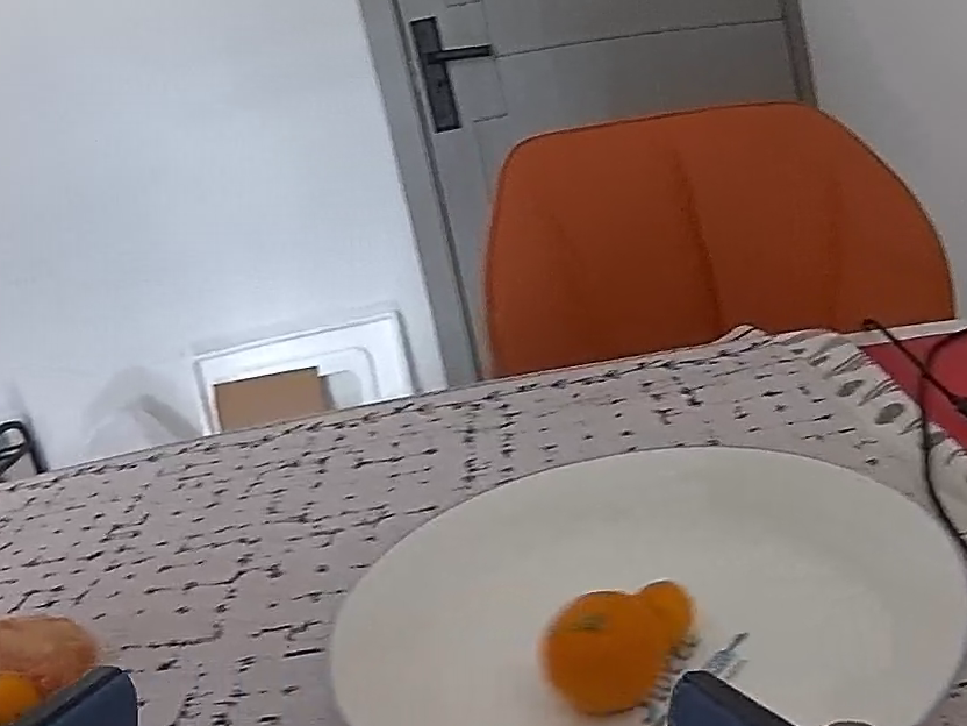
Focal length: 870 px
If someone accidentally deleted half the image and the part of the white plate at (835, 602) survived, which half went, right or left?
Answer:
left
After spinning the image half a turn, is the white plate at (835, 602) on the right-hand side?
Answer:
no
